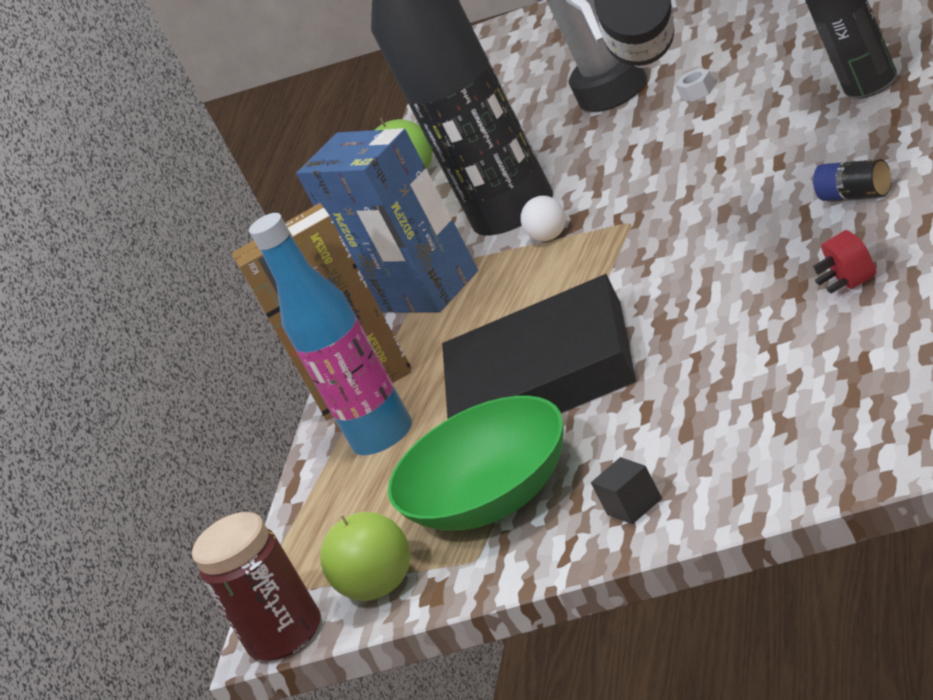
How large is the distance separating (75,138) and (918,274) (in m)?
1.055

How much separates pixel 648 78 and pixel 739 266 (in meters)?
0.463

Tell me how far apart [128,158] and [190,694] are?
61.9cm

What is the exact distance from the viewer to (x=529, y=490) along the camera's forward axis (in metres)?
2.126

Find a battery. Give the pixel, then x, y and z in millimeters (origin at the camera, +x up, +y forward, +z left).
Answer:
[852, 180], at (148, 2325, -337)

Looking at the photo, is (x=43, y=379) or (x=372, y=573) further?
(x=43, y=379)

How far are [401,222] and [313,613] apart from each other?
477 millimetres

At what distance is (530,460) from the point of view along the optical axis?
7.259ft

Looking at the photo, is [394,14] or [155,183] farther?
[155,183]

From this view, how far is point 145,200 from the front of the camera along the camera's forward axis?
2.984 metres

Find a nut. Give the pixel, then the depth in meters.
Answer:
(695, 85), 2.650 meters

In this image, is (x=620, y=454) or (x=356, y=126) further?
(x=356, y=126)

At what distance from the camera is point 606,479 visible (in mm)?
2082

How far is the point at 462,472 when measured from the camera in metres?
2.238

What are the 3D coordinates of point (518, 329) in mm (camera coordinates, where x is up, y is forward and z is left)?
(18, 2348, -46)

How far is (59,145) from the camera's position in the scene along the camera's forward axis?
9.292 feet

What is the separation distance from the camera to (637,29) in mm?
2082

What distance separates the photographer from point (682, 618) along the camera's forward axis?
3.475 m

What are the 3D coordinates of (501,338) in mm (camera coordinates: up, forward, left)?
(10, 2347, -31)
